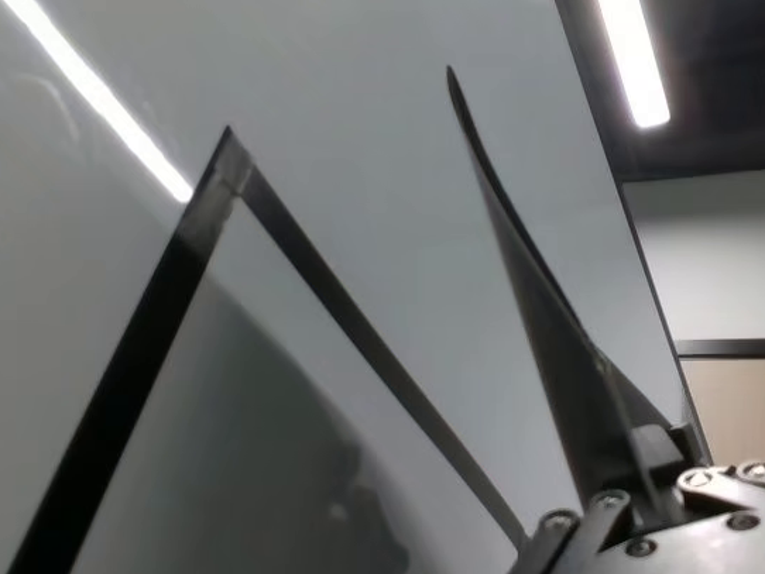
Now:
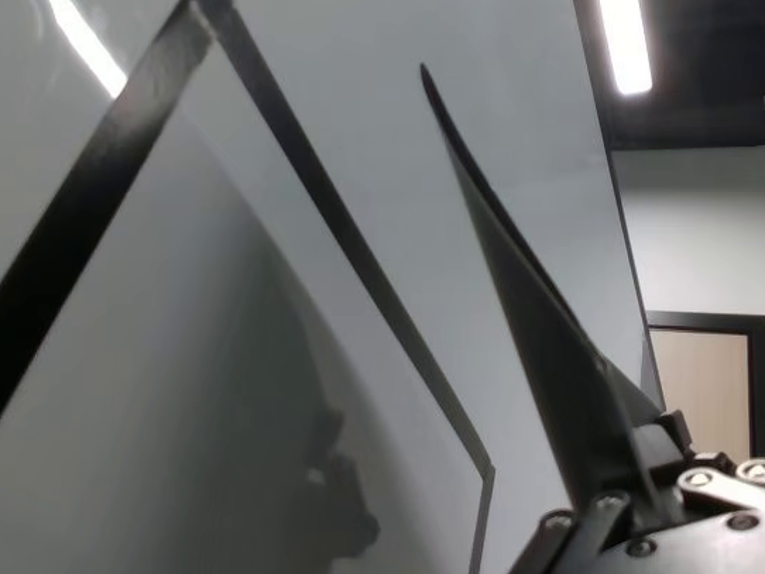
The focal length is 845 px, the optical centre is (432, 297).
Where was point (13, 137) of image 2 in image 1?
[71, 324]
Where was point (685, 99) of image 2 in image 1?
[704, 127]
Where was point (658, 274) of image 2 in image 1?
[691, 302]
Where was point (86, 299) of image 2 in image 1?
[138, 451]
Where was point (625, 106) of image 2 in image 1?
[645, 138]
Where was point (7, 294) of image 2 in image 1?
[72, 460]
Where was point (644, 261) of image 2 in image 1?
[676, 291]
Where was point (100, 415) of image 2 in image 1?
[155, 551]
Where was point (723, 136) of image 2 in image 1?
[746, 160]
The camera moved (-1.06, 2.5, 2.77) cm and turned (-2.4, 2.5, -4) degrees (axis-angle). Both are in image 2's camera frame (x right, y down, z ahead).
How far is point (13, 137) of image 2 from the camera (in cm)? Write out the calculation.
Same point in image 1: (71, 324)
Lens distortion: small
Without the rotation = (71, 324) rotated by (2.4, -2.5, 4) degrees = (27, 262)
Disparity in y = 262 - 137 = 125 px
Pixels from centre = 262 - 297 = -35 px
Depth = (focal length * move down - pixels from centre * move ahead) / disparity = (845 * 2.5 - (-35) * 2.77) / 125 = (2112.5 - (-96.95)) / 125 = 2209.45 / 125 = 17.7 cm
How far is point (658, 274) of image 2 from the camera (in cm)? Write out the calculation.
Same point in image 1: (691, 302)
Lens distortion: small
Without the rotation = (691, 302) rotated by (2.4, -2.5, 4) degrees = (652, 283)
Disparity in y = 283 - 274 = 9 px, too small to triangulate
Depth ≈ 223.3 cm
